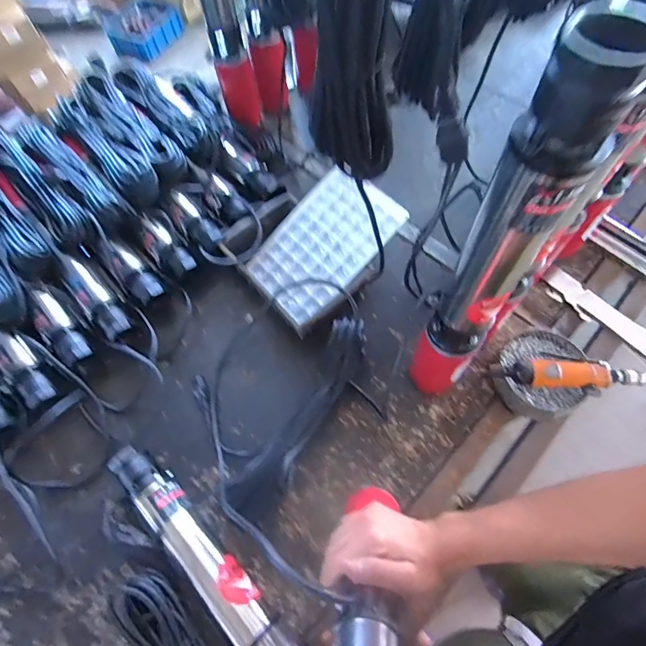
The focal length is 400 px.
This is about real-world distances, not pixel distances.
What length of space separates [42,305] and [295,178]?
562 mm

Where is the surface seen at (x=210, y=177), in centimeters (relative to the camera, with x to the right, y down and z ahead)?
(-23.0, -29.8, 82.4)

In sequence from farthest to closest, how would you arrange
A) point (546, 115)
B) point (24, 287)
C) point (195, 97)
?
point (195, 97) → point (24, 287) → point (546, 115)

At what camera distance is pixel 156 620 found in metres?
0.496

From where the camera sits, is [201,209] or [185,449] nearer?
[185,449]

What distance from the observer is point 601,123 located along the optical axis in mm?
238

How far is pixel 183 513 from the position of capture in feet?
1.836

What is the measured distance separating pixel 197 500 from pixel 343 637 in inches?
12.70

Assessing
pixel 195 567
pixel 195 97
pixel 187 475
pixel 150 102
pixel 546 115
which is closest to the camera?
pixel 546 115

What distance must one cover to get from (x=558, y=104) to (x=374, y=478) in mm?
535

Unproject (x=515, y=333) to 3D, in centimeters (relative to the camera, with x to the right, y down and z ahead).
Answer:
(34.5, 2.0, 72.2)

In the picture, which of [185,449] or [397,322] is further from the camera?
[397,322]

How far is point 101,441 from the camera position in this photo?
664 mm

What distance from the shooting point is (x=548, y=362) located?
2.026 feet

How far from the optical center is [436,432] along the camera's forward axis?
0.648m

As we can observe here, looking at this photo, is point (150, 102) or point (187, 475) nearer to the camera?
point (187, 475)

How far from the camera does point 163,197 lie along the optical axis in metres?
0.796

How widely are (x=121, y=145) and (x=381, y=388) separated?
2.311 feet

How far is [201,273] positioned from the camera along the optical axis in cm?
75.6

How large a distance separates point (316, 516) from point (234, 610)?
156 mm

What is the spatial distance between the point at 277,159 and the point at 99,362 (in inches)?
22.03

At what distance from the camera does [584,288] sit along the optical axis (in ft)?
2.477

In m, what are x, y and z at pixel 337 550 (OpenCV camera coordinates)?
(0.015, 0.247, 0.436)
